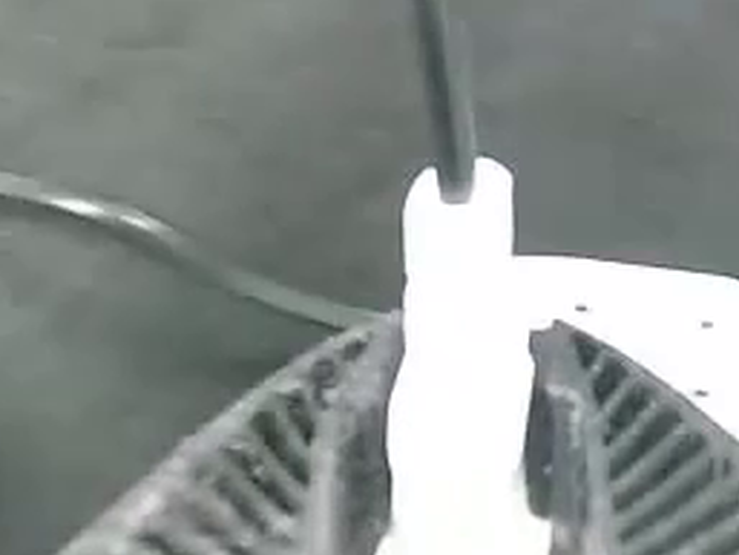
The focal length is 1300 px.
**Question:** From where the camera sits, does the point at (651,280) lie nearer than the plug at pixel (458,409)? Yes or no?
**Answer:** no

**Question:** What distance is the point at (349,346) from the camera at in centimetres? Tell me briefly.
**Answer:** Approximately 12.7 cm.

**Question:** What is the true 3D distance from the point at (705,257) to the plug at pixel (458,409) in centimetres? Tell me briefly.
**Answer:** They're about 13.1 cm apart.

